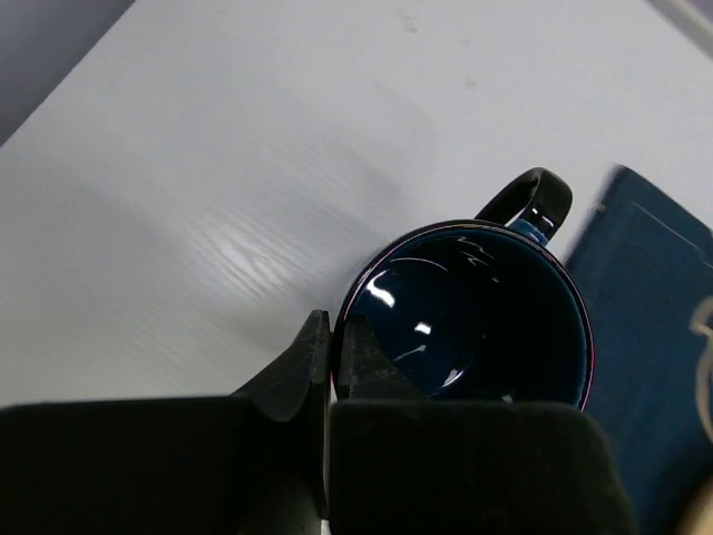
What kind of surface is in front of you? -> A pale, whitish tabletop.
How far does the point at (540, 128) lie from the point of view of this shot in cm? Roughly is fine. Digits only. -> 27
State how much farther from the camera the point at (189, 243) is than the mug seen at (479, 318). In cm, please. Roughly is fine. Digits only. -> 5
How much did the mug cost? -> Can't tell from the photo.
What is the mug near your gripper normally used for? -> It is normally used for holding drinks such as coffee or tea.
